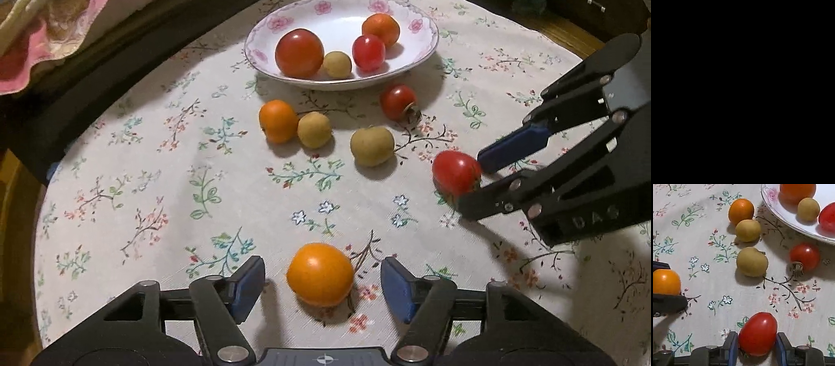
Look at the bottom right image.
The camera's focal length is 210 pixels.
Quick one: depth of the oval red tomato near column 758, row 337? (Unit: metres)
0.135 m.
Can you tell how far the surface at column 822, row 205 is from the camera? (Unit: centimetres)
23.7 cm.
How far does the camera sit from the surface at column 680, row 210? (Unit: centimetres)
26.4 cm.
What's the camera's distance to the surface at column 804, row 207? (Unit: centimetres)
21.3 cm.
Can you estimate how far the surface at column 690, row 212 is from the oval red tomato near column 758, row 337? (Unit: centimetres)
19.7 cm.
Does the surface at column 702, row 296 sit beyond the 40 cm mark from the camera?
No.
